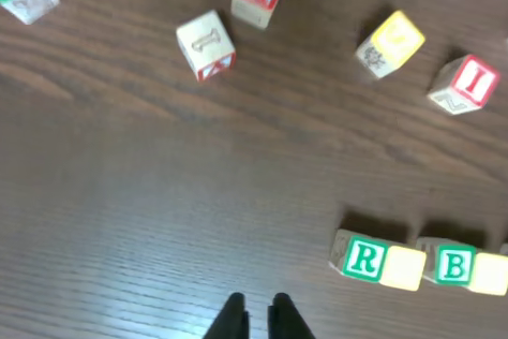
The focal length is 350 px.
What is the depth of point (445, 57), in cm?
28.0
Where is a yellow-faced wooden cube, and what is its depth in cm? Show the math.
Pixel: (404, 263)
Opposite edges: (398, 288), (408, 249)
Size in the image = √((408 - 398)² + (288 - 249)²) = 40 px
True size ≈ 2.9 cm
Distance from the camera = focal length · true size / size in the image = 350 · 2.9 / 40 = 25.4 cm
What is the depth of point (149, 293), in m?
0.265
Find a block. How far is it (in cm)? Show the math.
Pixel: (206, 45)
Opposite edges: (185, 56), (228, 35)
Size in the image = √((228 - 185)² + (56 - 35)²) = 48 px
True size ≈ 3.1 cm
Distance from the camera = focal length · true size / size in the image = 350 · 3.1 / 48 = 22.6 cm
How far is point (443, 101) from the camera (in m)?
0.273
